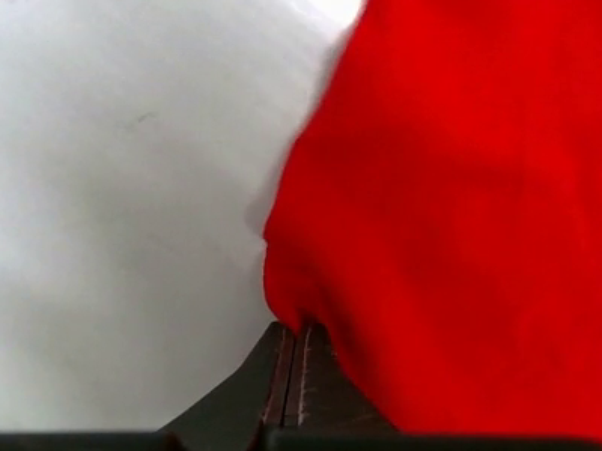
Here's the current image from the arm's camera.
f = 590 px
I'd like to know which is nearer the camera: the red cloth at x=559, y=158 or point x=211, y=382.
red cloth at x=559, y=158

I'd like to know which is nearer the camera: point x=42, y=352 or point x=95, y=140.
point x=95, y=140

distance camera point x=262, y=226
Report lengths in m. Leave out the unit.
0.136

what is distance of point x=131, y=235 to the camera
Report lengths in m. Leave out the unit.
0.137

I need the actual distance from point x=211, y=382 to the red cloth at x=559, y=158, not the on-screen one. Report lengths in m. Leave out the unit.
0.102

